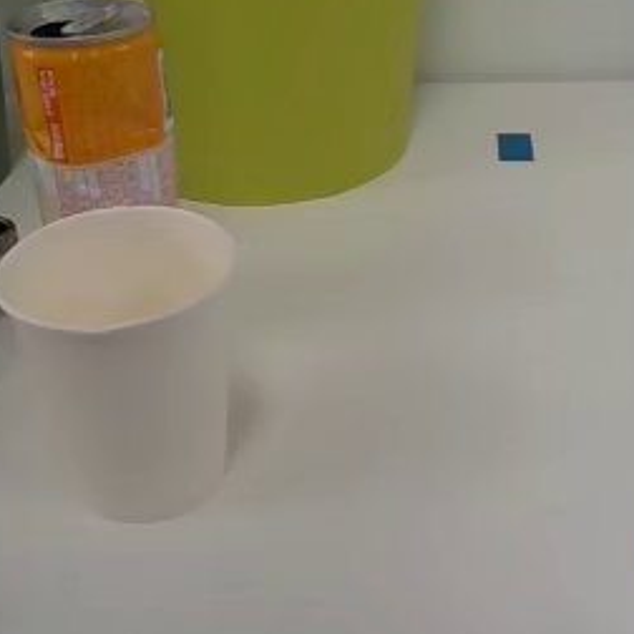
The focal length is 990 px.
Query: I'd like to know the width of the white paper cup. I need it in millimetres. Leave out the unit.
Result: 57
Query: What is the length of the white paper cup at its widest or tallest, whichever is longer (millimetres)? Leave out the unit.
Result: 98
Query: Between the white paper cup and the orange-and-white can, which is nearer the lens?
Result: white paper cup
